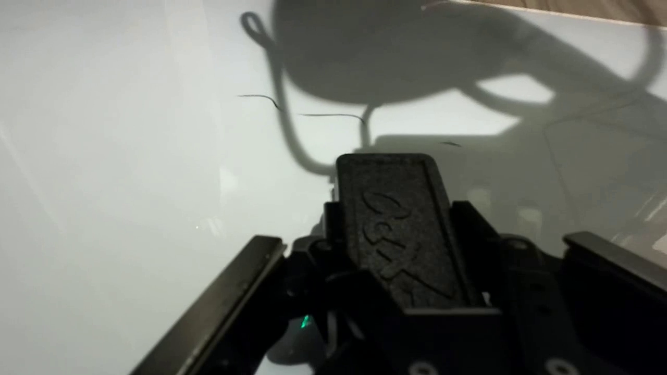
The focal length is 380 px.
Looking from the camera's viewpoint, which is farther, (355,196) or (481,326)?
(355,196)

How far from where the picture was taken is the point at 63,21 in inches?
15.91

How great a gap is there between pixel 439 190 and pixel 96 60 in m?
0.347

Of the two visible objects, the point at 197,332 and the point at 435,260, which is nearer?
the point at 197,332

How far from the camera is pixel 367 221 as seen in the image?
0.155 metres

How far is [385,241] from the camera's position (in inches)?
5.88

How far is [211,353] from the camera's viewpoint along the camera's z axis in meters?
0.080

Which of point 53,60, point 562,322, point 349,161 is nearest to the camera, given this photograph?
point 562,322

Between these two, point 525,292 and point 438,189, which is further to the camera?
point 438,189

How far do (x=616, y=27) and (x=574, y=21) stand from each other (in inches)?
1.93

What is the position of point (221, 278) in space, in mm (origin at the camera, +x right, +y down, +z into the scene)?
(-30, 25, 104)

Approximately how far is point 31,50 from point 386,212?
0.384 meters

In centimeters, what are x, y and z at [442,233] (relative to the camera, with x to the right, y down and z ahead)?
(4.4, 1.8, 15.2)

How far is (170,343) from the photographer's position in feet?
0.271

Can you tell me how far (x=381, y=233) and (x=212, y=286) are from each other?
0.072 meters

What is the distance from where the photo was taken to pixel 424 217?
15.7 centimetres

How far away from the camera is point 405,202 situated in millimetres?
163

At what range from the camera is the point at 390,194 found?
6.51 inches

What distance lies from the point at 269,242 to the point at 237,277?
0.018 metres

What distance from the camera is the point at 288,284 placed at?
0.375 feet

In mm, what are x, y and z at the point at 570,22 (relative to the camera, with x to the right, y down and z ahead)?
(302, -210, 485)

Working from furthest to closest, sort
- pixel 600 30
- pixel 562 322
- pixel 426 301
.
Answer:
pixel 600 30, pixel 426 301, pixel 562 322
